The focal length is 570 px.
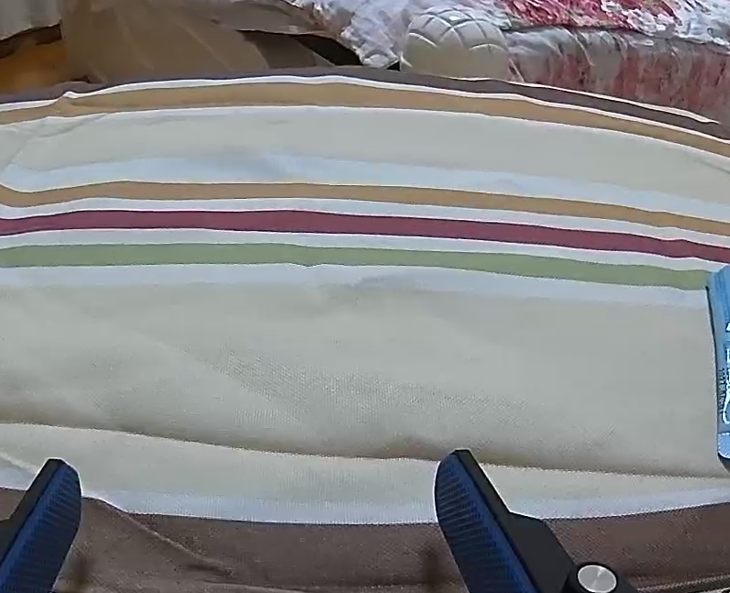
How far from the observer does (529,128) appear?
0.284 meters

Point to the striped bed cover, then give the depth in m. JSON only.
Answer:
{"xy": [249, 348], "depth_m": 0.161}

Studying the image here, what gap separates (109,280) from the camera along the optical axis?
0.578ft

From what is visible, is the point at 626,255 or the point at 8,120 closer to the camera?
the point at 626,255

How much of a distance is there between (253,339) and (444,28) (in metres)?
0.340

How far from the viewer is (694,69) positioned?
78.6cm

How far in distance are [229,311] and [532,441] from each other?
0.324ft

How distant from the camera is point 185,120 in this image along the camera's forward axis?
0.849ft

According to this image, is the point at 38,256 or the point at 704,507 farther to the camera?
the point at 38,256

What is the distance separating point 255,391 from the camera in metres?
0.151

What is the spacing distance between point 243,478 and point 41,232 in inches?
5.20

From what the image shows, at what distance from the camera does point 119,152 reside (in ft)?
0.770

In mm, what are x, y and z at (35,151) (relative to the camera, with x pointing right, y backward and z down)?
(-157, -234, -74)

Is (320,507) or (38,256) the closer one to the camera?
(320,507)

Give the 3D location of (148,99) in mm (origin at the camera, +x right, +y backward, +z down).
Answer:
(-113, -275, -109)

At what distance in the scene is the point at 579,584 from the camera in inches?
2.91

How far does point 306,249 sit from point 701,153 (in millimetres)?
268

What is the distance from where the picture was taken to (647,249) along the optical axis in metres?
0.220
